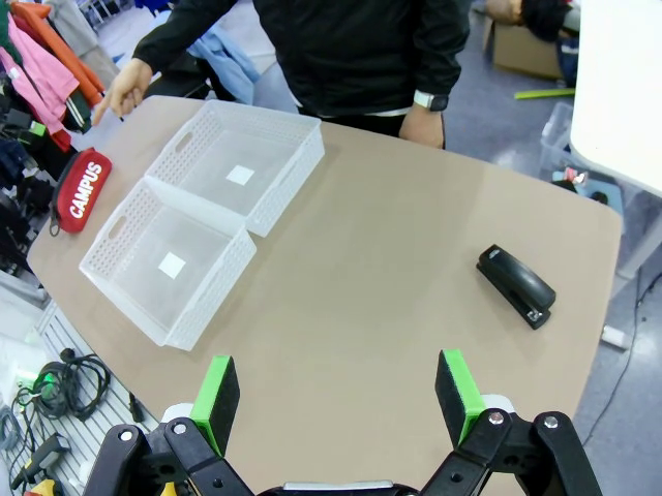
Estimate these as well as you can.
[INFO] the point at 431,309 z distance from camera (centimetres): 47.7
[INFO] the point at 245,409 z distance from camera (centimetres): 47.2
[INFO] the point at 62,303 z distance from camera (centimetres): 66.1
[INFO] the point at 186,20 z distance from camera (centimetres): 61.7
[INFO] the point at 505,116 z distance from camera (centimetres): 178.8
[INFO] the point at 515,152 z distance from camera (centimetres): 167.0
